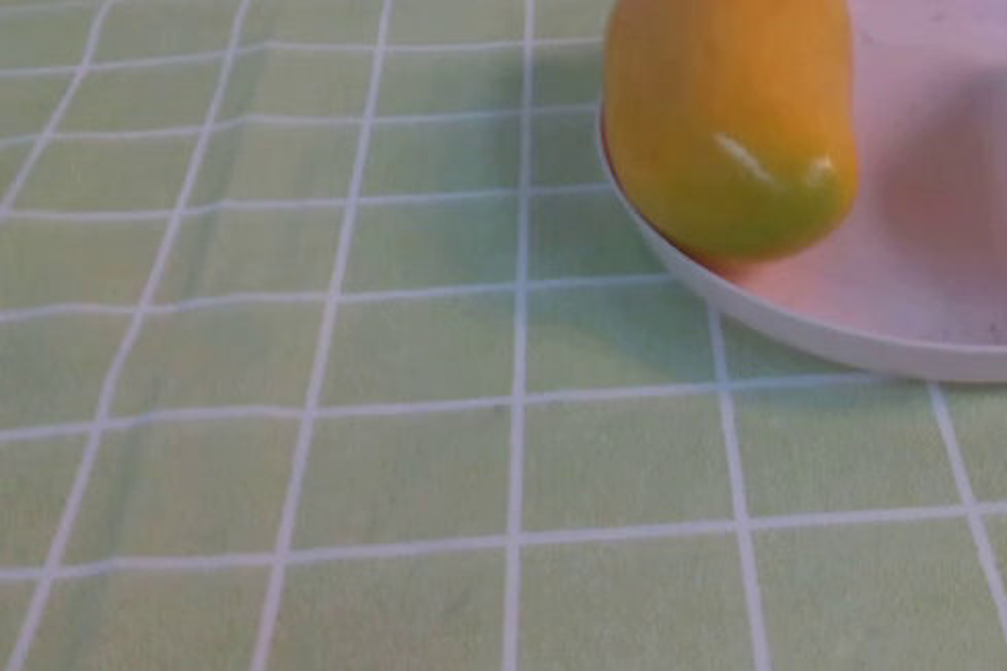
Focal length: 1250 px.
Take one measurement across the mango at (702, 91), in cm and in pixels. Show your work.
Physical size ≈ 6.1 cm
Endpoints: (605, 97), (852, 84)
Size in pixels = √((852 - 605)² + (97 - 84)²) = 247 px
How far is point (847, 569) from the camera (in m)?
0.26
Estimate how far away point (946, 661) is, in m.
0.24
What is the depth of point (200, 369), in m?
0.30
